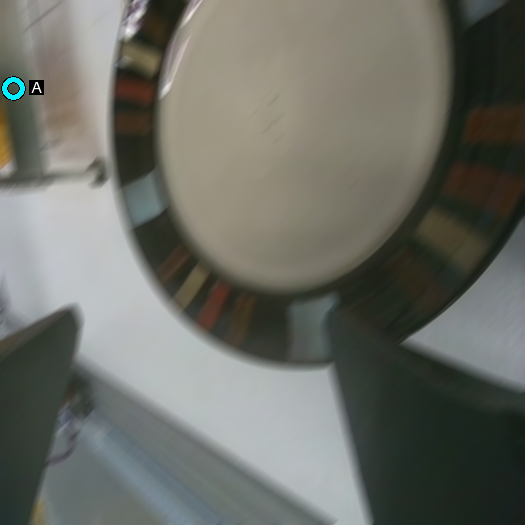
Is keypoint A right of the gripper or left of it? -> Left.
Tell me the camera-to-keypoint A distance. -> About 35.5 cm.
